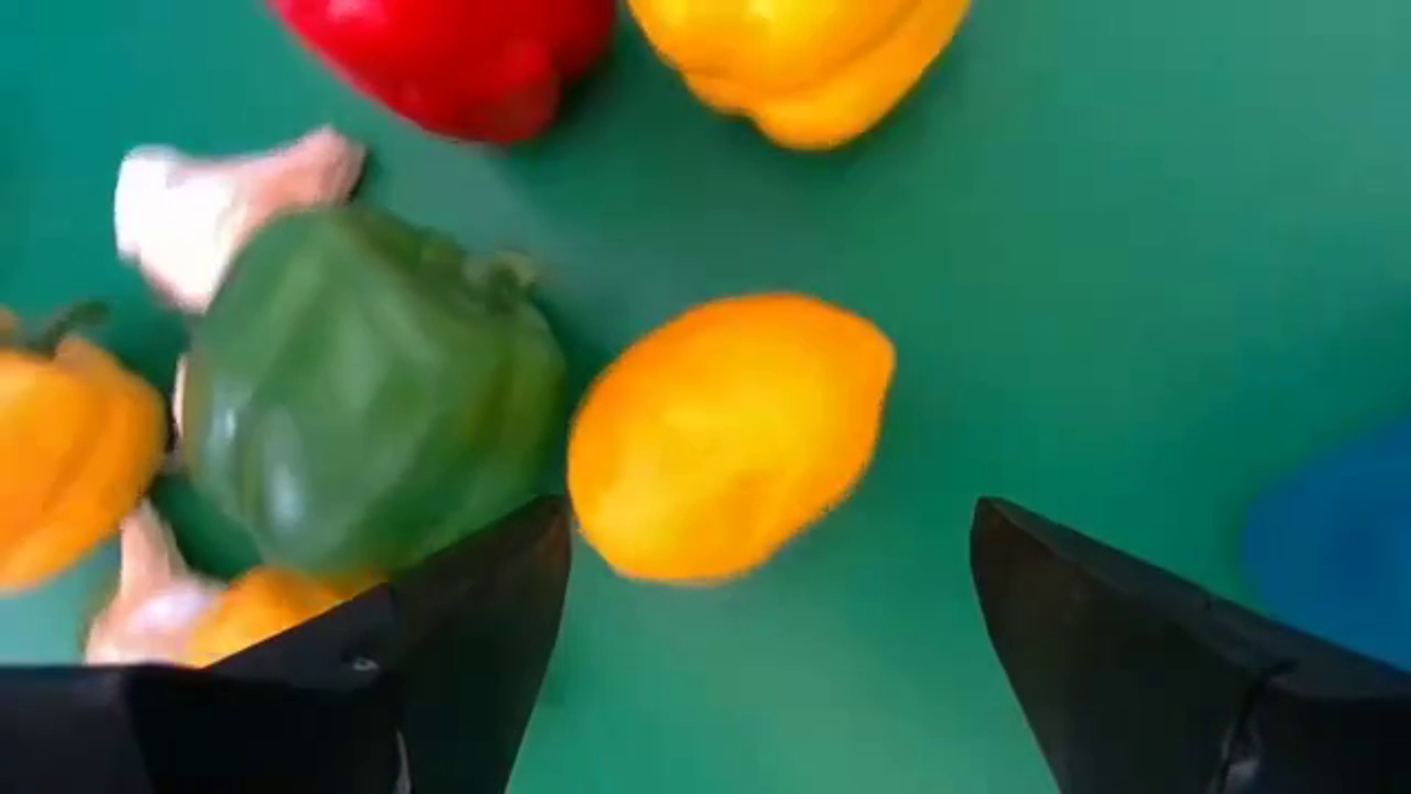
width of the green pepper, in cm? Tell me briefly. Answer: About 8.0 cm.
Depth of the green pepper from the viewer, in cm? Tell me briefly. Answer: Around 14.4 cm.
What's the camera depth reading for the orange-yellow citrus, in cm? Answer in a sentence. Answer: I'd estimate 13.3 cm.
